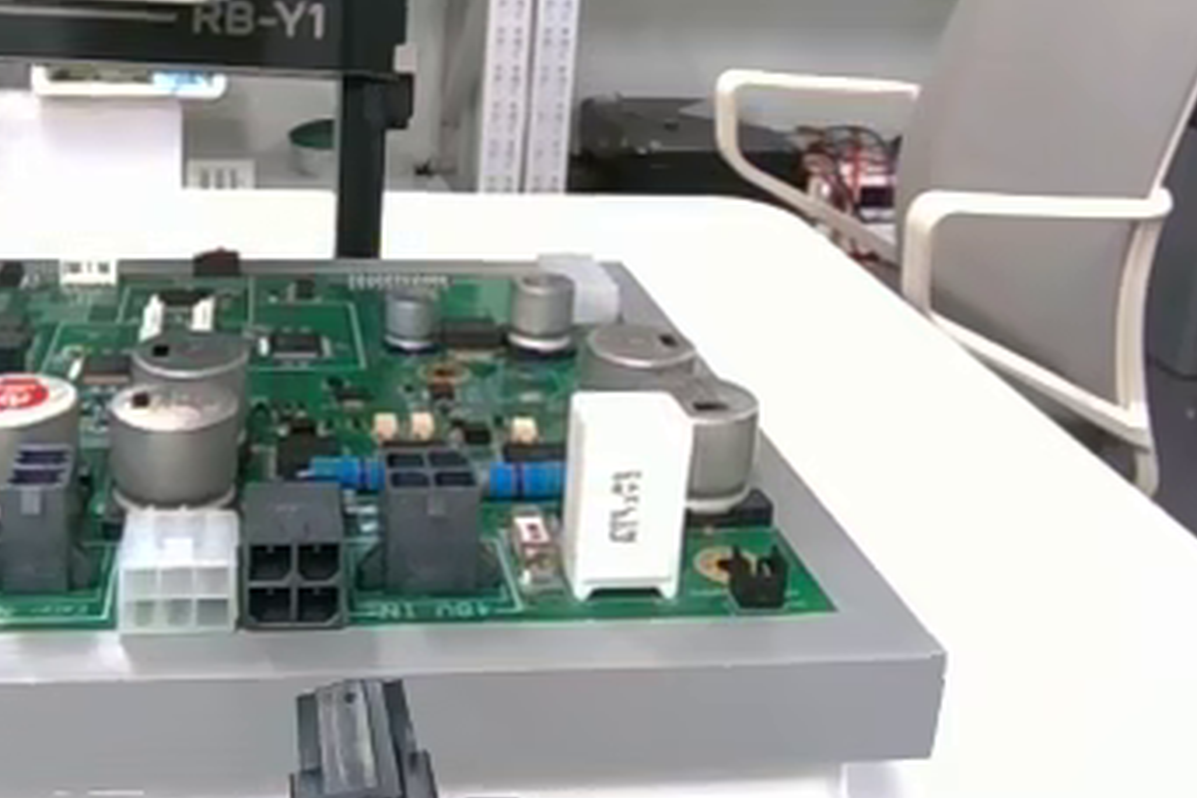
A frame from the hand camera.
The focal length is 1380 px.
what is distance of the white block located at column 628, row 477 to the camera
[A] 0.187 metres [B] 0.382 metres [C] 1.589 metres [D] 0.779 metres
A
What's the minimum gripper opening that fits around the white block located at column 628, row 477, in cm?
1.6 centimetres
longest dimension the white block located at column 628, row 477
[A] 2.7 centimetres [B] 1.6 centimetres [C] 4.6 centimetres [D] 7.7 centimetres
A
